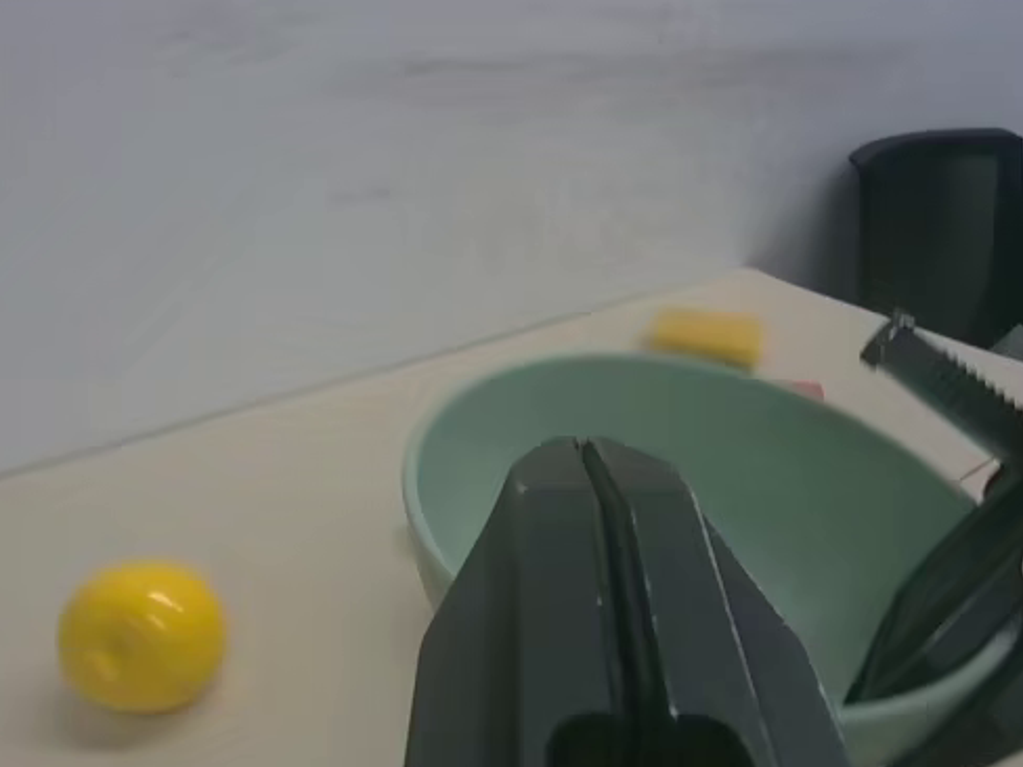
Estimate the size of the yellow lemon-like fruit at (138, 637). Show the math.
Actual span ≈ 6.8 cm
Edges: (57, 637), (225, 637)
Span in the image = 225 - 57 = 168 px
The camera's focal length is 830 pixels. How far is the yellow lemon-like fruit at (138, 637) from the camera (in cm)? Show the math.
Depth = focal length × actual span / span in the image = 830 × 6.8 / 168 = 33.6 cm
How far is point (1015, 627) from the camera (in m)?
0.16
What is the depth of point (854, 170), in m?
0.97
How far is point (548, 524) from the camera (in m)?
0.07
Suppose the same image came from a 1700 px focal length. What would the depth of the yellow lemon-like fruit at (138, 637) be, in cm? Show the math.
Depth = focal length × actual span / span in the image = 1700 × 6.8 / 168 = 68.8 cm
